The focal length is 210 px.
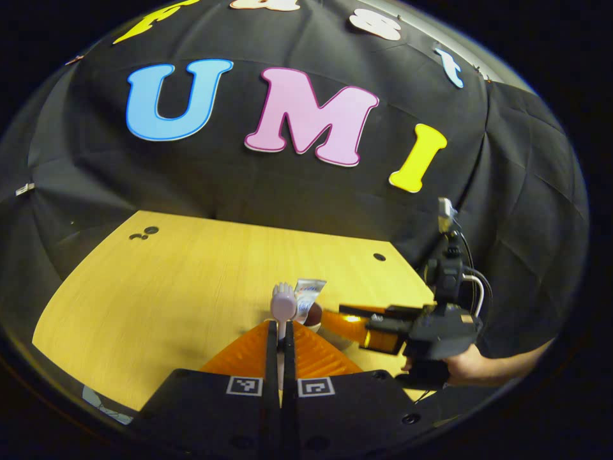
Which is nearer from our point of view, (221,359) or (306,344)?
(221,359)

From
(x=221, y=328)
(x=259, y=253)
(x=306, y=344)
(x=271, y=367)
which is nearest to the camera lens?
(x=271, y=367)

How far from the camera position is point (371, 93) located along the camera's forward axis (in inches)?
18.66

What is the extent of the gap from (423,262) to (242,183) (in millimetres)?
940

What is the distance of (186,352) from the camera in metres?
0.247

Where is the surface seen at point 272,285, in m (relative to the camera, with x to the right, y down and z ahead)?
(-0.082, 0.156, 0.480)

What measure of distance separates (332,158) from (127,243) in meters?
0.704

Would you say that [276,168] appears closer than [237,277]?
No

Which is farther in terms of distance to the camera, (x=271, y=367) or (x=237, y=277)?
(x=237, y=277)

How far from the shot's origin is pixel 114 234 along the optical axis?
449 millimetres

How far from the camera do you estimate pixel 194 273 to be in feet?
1.437

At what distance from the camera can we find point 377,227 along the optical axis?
79.9 centimetres

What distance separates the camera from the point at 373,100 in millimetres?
488

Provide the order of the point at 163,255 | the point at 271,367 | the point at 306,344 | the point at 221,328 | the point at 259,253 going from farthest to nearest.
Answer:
the point at 259,253, the point at 163,255, the point at 221,328, the point at 306,344, the point at 271,367

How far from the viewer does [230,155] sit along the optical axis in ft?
1.785

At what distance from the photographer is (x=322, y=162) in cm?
60.6

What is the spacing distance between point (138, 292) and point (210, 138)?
0.506 metres

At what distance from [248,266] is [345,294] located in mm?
275

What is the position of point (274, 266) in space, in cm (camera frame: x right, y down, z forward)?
(-8.8, 11.5, 55.0)

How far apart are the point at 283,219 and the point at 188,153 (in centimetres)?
41.2

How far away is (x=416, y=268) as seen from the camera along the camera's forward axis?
0.953m

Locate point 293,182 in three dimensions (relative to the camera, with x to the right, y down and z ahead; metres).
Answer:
(-0.040, -0.173, 0.637)

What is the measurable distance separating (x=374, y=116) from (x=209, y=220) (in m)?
0.700
